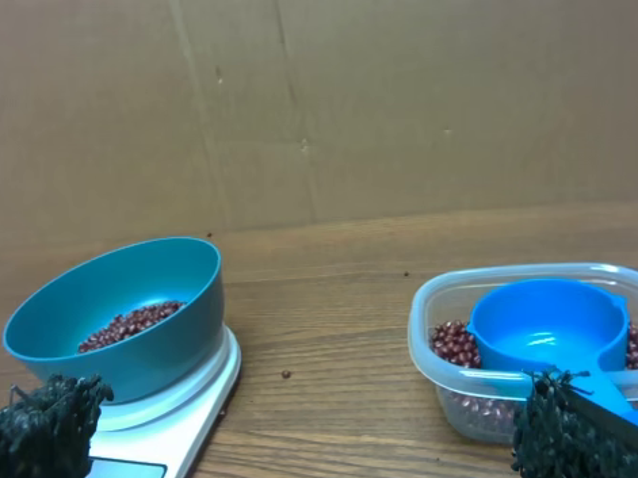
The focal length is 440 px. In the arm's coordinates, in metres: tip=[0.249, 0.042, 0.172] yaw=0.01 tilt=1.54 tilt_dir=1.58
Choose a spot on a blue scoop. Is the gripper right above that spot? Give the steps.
Blue scoop: at (549, 322)
Spot straight below the gripper: below the picture
Error right in the picture ~ 0.141 m
Error up in the picture ~ 0.181 m
Picture right, in the arm's axes = (cos(yaw), sin(yaw)) = (cos(0.01), sin(0.01)) = (1.000, 0.010)
Picture up, in the arm's axes = (-sin(yaw), cos(yaw)) = (-0.010, 1.000)
Move = error right * picture right + error up * picture up = 0.141 * (1.000, 0.010) + 0.181 * (-0.010, 1.000) = (0.139, 0.182) m
Target = tip + move = (0.249, 0.042) + (0.139, 0.182) = (0.388, 0.224) m
Length of the move = sqrt(0.139**2 + 0.182**2) = 0.229 m
Lined up (within 0.02 m)? 0.229 >= 0.02, so no
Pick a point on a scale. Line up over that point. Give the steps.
Scale: at (151, 435)
Spot straight below the gripper: below the picture
Error right in the picture ~ -0.147 m
Error up in the picture ~ 0.146 m
Picture right, in the arm's axes = (cos(yaw), sin(yaw)) = (cos(0.01), sin(0.01)) = (1.000, 0.010)
Picture up, in the arm's axes = (-sin(yaw), cos(yaw)) = (-0.010, 1.000)
Move = error right * picture right + error up * picture up = -0.147 * (1.000, 0.010) + 0.146 * (-0.010, 1.000) = (-0.148, 0.145) m
Target = tip + move = (0.249, 0.042) + (-0.148, 0.145) = (0.101, 0.187) m
Length of the move = sqrt((-0.148)**2 + 0.145**2) = 0.207 m
Already lined up (within 0.02 m)? 0.207 >= 0.02, so no
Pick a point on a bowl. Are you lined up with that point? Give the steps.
Bowl: at (163, 270)
Spot straight below the gripper: below the picture
Error right in the picture ~ -0.170 m
Error up in the picture ~ 0.300 m
Picture right, in the arm's axes = (cos(yaw), sin(yaw)) = (cos(0.01), sin(0.01)) = (1.000, 0.010)
Picture up, in the arm's axes = (-sin(yaw), cos(yaw)) = (-0.010, 1.000)
Move = error right * picture right + error up * picture up = -0.170 * (1.000, 0.010) + 0.300 * (-0.010, 1.000) = (-0.173, 0.298) m
Target = tip + move = (0.249, 0.042) + (-0.173, 0.298) = (0.076, 0.340) m
Length of the move = sqrt((-0.173)**2 + 0.298**2) = 0.345 m
Lined up (within 0.02 m)? 0.345 >= 0.02, so no
